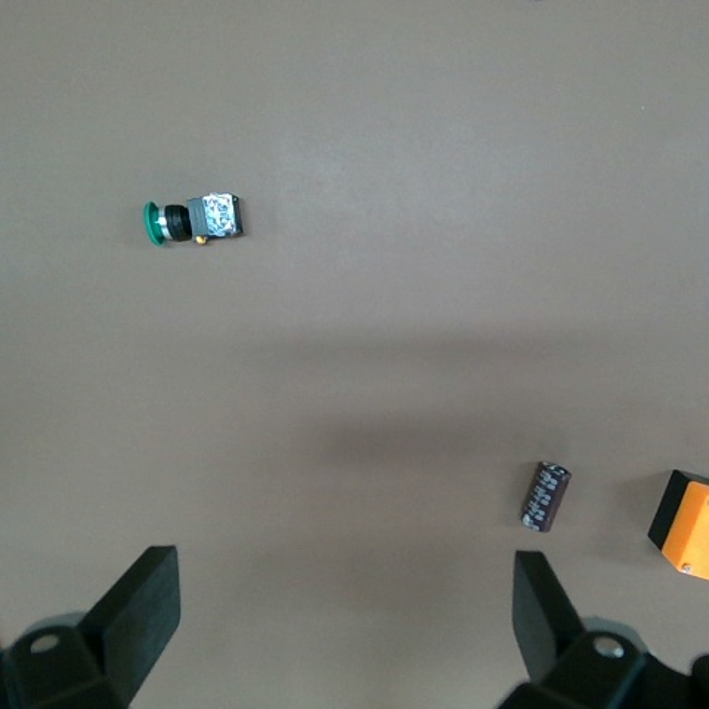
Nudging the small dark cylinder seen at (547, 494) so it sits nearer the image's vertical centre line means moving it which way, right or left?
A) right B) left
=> B
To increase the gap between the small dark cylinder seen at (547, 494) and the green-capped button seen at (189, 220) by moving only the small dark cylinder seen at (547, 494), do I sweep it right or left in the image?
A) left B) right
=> B
